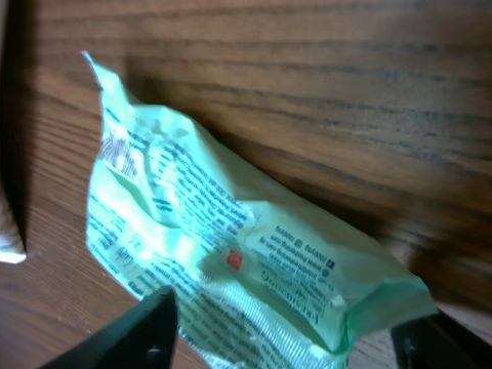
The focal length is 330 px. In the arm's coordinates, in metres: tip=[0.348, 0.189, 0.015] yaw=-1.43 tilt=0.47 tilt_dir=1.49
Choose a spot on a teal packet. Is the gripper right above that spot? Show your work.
Teal packet: pixel (289, 283)
Spot straight below the gripper: (282, 304)
Offset right in the image ≈ 0.002 m
Offset up in the image ≈ 0.009 m
Image right, in the arm's axes = (cos(yaw), sin(yaw)) = (cos(-1.43), sin(-1.43)) = (0.140, -0.990)
Image up, in the arm's axes = (-sin(yaw), cos(yaw)) = (0.990, 0.140)
Move = offset right · image right + offset up · image up = 0.002 · (0.140, -0.990) + 0.009 · (0.990, 0.140) = (0.009, -0.001) m
Target = tip + move = (0.348, 0.189) + (0.009, -0.001) = (0.357, 0.188) m
Length of the move = √(0.009² + (-0.001)²) = 0.009 m
Lined up (within 0.02 m)? 0.009 < 0.02, so yes
